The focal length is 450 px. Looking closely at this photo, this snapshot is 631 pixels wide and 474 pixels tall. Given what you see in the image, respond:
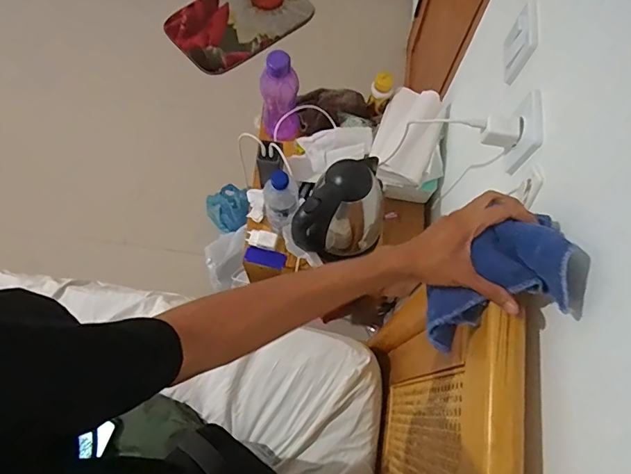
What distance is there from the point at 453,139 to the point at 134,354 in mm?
804

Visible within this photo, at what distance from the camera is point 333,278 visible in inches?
16.89

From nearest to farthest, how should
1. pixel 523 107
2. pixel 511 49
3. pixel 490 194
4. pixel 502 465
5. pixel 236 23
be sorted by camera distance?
1. pixel 502 465
2. pixel 490 194
3. pixel 523 107
4. pixel 511 49
5. pixel 236 23

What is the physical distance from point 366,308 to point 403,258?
110.7 cm

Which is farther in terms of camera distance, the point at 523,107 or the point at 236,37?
the point at 236,37

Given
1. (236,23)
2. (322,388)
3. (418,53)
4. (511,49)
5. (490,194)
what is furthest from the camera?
(236,23)

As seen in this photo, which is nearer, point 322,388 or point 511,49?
point 511,49

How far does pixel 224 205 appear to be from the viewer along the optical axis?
149.3 centimetres

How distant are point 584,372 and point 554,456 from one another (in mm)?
97

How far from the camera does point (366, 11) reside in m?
2.037

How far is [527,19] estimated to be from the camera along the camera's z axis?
1.994ft

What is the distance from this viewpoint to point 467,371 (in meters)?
0.514

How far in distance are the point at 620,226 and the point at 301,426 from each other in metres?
0.657

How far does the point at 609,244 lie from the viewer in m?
0.540

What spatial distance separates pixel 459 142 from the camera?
3.033 ft

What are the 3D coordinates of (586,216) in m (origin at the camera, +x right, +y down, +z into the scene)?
(0.340, -0.026, 0.564)

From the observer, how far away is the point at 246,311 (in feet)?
1.335

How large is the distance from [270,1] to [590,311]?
1.915m

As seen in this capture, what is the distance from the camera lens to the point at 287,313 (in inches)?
16.35

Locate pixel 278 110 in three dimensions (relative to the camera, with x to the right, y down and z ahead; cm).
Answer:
(-7.9, -27.0, 96.7)

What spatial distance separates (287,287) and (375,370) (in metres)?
0.584

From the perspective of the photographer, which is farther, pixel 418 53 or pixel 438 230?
pixel 418 53

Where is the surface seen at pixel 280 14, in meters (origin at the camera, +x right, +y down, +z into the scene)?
(-0.154, -0.987, 1.998)
